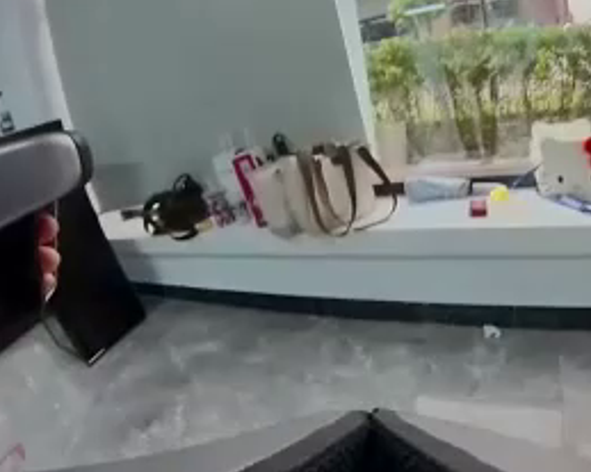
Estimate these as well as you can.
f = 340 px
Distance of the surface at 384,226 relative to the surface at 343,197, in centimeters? 18.0 cm.
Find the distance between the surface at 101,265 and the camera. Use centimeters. 171.3 cm.
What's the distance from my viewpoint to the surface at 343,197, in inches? 46.2 in.
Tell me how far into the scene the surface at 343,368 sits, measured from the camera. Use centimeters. 117.3 cm.
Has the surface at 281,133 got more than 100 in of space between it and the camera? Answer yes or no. No.
